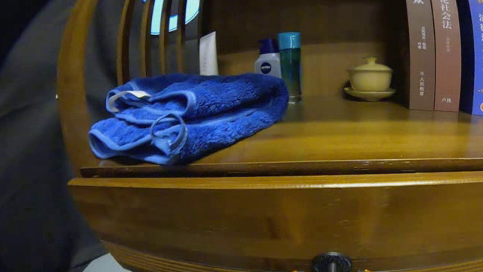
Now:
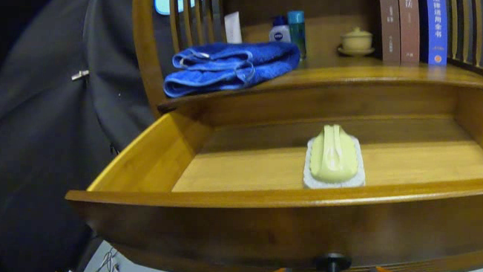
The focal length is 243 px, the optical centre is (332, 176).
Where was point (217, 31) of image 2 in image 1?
[188, 57]
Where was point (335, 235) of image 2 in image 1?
moved
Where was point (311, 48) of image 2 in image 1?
[309, 86]
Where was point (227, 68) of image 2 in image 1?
[155, 121]
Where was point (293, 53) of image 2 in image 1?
[277, 95]
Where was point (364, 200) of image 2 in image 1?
moved
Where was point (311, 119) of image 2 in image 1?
hidden
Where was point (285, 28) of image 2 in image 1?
[275, 57]
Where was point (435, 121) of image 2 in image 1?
hidden
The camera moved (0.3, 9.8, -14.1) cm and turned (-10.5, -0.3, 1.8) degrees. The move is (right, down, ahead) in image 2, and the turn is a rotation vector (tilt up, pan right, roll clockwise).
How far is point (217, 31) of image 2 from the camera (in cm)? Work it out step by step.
In image 1: (188, 57)
Lens distortion: too large to triangulate
Depth ≈ 42.8 cm
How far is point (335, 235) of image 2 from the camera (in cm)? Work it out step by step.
In image 1: it moved, so can't triangulate
Depth ≈ 13.6 cm
